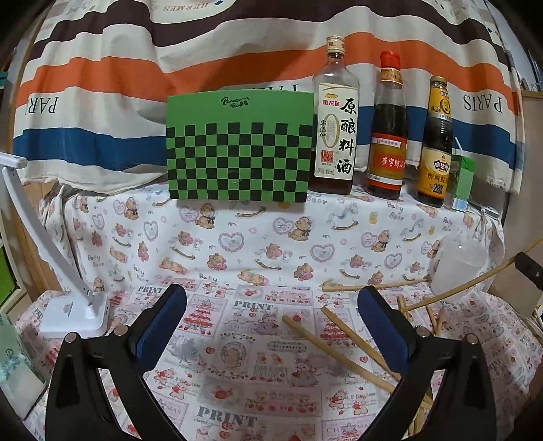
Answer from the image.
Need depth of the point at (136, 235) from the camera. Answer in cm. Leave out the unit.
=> 29
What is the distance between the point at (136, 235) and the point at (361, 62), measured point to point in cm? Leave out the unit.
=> 47
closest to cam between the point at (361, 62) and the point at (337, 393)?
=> point at (337, 393)
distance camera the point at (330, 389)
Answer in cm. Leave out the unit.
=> 16
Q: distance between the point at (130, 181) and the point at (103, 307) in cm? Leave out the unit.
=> 21
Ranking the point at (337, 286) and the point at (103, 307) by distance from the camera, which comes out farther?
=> point at (337, 286)
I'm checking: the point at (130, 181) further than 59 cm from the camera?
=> No
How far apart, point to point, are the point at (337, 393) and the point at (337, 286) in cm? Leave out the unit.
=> 18
